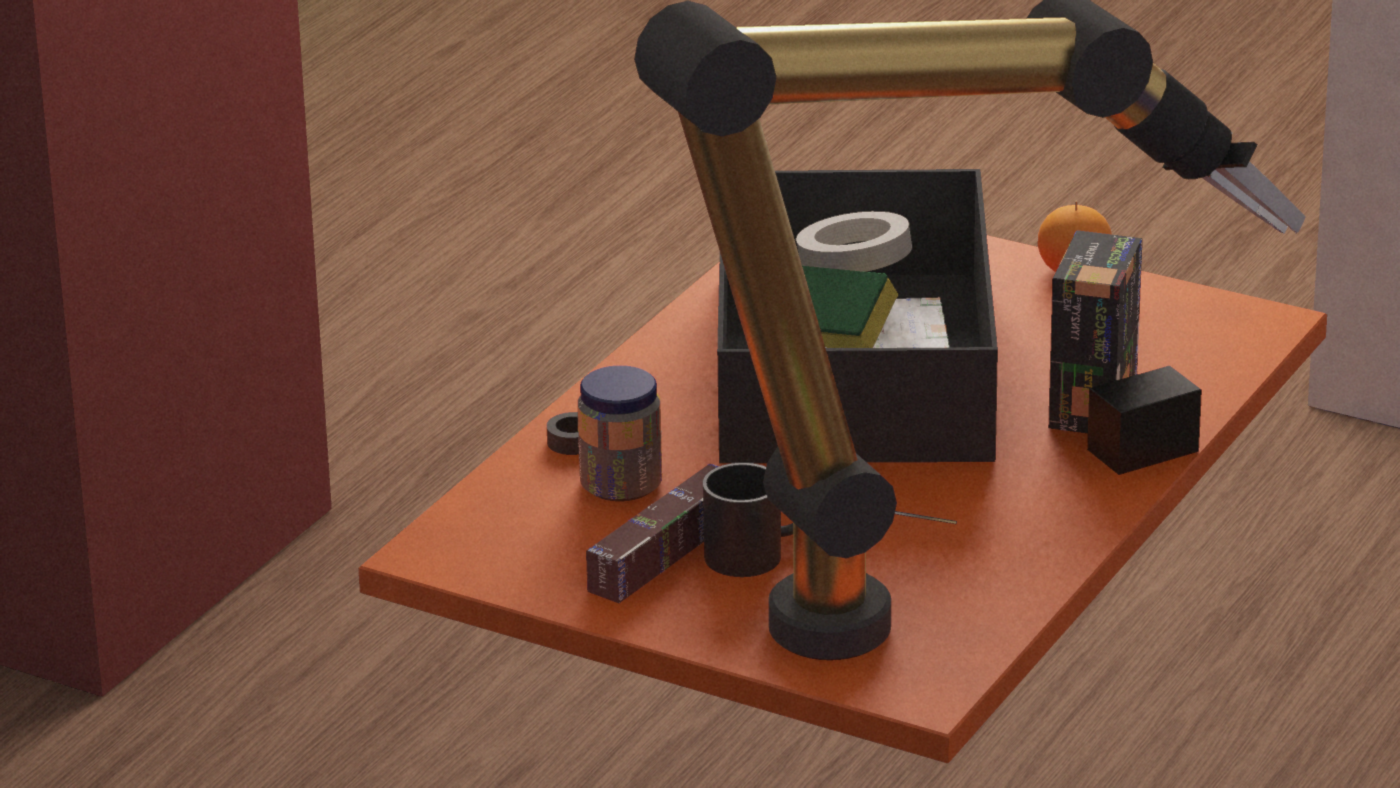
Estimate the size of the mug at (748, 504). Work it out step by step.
Physical size: about 10.5 cm
Edges: (748, 463), (748, 576)
Apparent size = 576 - 463 = 113 px
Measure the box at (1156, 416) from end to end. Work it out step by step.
Physical size: about 10.8 cm
Edges: (1088, 435), (1200, 404)
Apparent size = sqrt((1200 - 1088)^2 + (435 - 404)^2) = 116 px
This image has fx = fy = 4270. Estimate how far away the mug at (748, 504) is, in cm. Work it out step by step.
Depth = focal length * physical size / apparent size = 4270 * 10.5 / 113 = 396.8 cm
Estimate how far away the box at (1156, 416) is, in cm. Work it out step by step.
Depth = focal length * physical size / apparent size = 4270 * 10.8 / 116 = 397.6 cm
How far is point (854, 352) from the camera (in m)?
3.952
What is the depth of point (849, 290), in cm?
410.5
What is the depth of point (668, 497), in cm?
387.2
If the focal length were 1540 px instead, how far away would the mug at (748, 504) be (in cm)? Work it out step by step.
Depth = focal length * physical size / apparent size = 1540 * 10.5 / 113 = 143.1 cm
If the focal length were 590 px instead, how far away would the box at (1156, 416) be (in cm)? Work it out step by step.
Depth = focal length * physical size / apparent size = 590 * 10.8 / 116 = 54.9 cm
